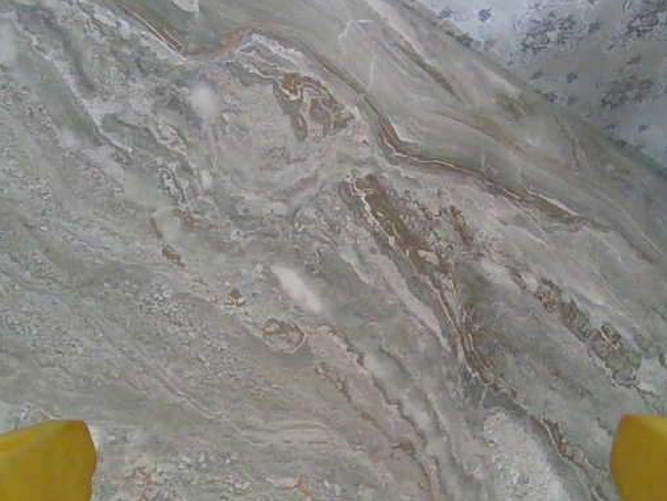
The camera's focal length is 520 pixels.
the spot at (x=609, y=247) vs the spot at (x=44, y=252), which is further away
The more distant is the spot at (x=609, y=247).
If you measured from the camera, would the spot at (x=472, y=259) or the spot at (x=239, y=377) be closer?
Looks like the spot at (x=239, y=377).
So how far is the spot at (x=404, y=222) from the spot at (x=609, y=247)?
~230 mm
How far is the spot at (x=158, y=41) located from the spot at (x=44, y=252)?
Just about 131 mm.
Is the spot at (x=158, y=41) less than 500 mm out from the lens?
yes
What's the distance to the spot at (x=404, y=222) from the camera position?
The camera is 319 mm from the spot at (x=404, y=222).
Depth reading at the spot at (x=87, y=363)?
The camera is 200 mm from the spot at (x=87, y=363).
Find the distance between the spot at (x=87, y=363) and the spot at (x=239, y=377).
Around 62 mm.
